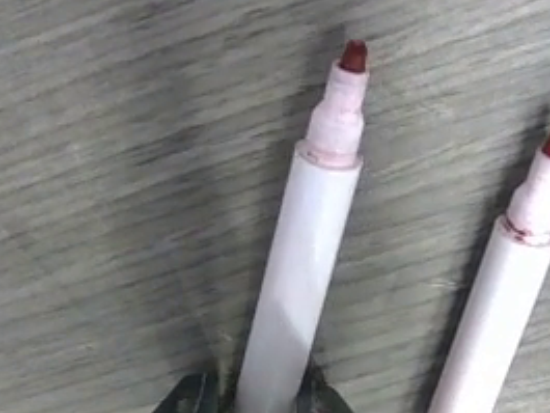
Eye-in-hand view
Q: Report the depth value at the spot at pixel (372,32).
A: approx. 11.4 centimeters
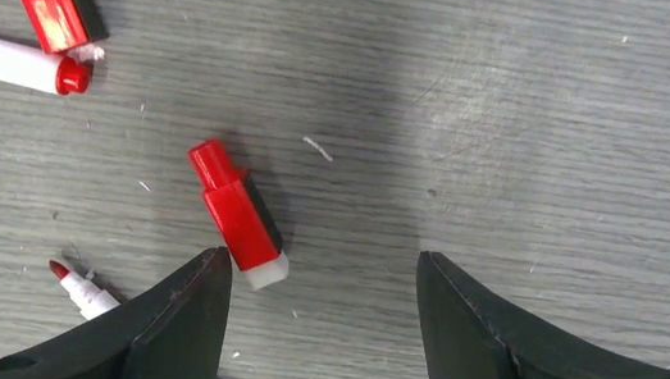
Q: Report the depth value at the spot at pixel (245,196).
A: approx. 14.4 centimeters
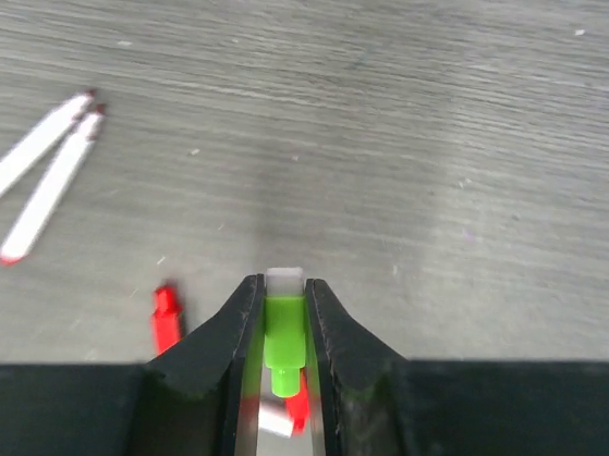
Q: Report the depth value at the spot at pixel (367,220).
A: approx. 20.7 centimeters
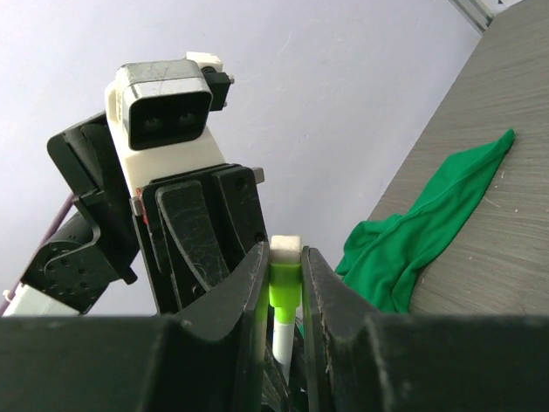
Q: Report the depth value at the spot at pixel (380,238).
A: approx. 49.9 centimeters
